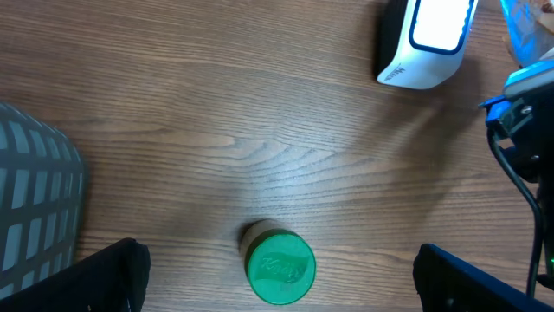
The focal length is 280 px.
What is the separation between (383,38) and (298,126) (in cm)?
17.0

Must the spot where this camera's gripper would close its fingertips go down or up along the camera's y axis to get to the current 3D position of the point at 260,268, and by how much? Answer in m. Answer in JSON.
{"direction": "down", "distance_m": 0.067}

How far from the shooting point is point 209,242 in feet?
1.079

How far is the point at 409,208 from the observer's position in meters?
0.385

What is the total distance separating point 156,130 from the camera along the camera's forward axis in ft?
1.070

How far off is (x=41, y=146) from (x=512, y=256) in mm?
589

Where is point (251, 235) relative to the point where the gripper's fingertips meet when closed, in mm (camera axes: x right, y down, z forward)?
(-28, 51, 211)

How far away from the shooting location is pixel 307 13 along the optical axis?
0.375m

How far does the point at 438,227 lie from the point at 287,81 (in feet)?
0.956

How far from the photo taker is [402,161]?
1.274 ft

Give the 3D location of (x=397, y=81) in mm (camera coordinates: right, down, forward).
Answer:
(161, -102, 377)

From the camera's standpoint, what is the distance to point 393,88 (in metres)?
0.394

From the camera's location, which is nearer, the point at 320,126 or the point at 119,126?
the point at 119,126

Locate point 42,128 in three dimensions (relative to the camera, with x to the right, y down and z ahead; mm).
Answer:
(-197, -24, 233)

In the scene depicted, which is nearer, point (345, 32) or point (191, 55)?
point (191, 55)

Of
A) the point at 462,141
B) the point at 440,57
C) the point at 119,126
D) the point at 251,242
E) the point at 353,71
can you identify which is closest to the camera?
the point at 251,242

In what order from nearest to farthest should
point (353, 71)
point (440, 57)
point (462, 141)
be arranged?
point (440, 57) < point (353, 71) < point (462, 141)

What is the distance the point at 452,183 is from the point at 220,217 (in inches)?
12.94

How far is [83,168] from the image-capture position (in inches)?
11.35

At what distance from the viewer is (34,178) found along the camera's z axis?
19.6cm

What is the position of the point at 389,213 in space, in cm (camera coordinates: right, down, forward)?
(15.0, 7.6, 37.8)

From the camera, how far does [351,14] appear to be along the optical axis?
38.9 centimetres

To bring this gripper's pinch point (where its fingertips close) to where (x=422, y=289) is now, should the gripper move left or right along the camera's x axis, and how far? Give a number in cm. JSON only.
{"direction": "right", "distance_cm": 4.8}

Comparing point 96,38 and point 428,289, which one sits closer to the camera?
point 428,289

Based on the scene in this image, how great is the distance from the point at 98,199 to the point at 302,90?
273 millimetres

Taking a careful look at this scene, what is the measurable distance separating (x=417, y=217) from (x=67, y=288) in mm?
407

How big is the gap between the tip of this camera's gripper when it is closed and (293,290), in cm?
18.9
